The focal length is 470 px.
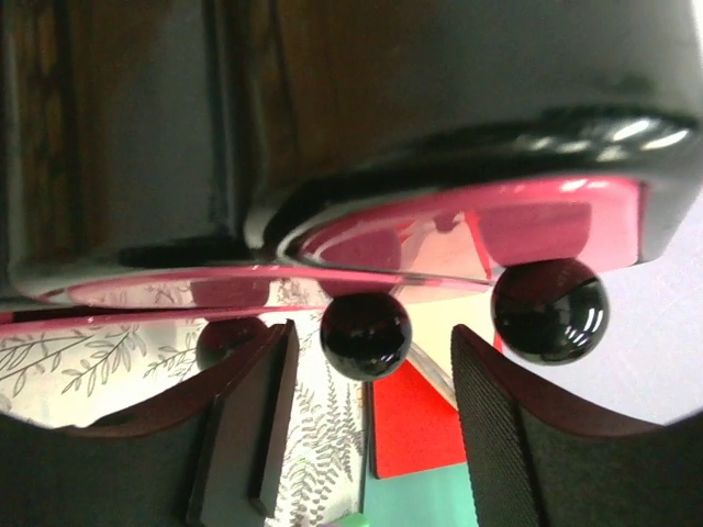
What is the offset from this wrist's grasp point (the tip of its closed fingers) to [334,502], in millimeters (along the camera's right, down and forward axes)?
(-16, 120, 126)

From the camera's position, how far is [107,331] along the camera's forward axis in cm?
18.0

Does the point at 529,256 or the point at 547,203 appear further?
the point at 529,256

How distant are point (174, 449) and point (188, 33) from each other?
5.8cm

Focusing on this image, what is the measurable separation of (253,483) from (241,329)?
80 mm

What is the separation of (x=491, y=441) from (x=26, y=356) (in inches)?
5.82

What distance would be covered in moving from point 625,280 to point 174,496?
0.68 meters

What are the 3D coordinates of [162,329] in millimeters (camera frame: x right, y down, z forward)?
(-79, 28, 200)

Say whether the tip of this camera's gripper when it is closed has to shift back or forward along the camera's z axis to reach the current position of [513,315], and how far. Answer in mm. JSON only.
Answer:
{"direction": "back", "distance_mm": 31}

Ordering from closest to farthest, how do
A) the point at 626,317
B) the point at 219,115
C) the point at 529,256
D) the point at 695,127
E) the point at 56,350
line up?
the point at 695,127 < the point at 219,115 < the point at 529,256 < the point at 56,350 < the point at 626,317

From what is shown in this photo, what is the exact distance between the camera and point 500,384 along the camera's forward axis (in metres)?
0.09

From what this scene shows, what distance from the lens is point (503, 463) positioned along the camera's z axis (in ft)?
0.28

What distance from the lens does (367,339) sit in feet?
0.47

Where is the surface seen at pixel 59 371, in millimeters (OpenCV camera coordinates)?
(-99, 37, 164)

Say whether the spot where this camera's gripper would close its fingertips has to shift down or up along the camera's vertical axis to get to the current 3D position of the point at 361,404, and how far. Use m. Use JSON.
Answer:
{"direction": "down", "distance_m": 0.075}

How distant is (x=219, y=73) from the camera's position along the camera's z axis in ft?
0.22

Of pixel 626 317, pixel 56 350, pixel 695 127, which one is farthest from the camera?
pixel 626 317

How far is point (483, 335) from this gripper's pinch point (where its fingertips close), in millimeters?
301

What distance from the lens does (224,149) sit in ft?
0.22

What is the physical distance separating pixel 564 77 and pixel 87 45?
0.219ft

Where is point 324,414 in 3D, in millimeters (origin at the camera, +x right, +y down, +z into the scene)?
(-16, 90, 282)

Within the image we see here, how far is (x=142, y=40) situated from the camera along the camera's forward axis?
0.229 feet

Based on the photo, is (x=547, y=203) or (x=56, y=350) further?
(x=56, y=350)

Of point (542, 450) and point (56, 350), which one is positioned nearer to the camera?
point (542, 450)

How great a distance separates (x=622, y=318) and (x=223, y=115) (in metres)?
0.67

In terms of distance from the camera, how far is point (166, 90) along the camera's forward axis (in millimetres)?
70

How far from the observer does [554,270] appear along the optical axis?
0.371ft
